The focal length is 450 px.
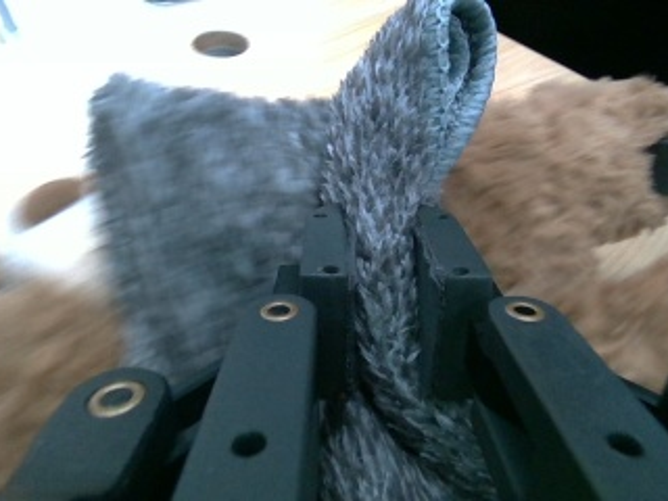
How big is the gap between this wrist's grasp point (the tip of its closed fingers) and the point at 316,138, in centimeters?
3.5

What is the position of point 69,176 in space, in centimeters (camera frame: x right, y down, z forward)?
(-16.1, -4.5, 28.1)

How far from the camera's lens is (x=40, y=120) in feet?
1.030

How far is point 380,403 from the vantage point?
0.091 m

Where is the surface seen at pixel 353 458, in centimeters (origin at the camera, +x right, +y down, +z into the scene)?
(0.4, 4.1, 8.8)

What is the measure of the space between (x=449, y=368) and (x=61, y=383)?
0.605 ft

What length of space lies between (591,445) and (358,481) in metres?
0.050

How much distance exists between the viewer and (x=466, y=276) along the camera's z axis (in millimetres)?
80

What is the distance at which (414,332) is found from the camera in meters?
0.093

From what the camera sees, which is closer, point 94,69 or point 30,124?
point 30,124

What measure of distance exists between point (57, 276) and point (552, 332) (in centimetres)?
23.9

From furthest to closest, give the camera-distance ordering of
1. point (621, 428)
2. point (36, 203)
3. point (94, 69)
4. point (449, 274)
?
1. point (94, 69)
2. point (36, 203)
3. point (449, 274)
4. point (621, 428)

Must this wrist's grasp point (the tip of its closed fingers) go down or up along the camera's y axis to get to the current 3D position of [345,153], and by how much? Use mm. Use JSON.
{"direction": "up", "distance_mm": 20}

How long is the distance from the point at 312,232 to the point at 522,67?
0.401 meters

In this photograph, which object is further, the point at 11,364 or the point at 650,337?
the point at 650,337

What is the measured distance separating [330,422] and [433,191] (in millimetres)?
60

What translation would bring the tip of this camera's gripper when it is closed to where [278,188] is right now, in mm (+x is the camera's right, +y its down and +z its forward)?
(-23, -12, 14)

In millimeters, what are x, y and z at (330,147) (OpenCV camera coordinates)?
(-1, -27, 121)

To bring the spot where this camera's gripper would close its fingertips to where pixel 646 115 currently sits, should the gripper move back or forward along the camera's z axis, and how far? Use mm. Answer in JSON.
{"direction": "forward", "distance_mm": 93}

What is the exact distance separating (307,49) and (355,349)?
0.373 metres

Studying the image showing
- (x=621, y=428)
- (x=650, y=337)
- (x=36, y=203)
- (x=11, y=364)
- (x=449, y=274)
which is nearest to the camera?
(x=621, y=428)

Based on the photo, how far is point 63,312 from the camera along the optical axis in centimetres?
22.0

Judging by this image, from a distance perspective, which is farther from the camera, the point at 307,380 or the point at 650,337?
the point at 650,337

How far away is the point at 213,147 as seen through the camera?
126 mm

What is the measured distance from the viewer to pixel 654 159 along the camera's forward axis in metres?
0.193

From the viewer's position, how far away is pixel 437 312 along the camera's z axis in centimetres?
8.3

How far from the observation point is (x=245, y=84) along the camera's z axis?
14.24 inches
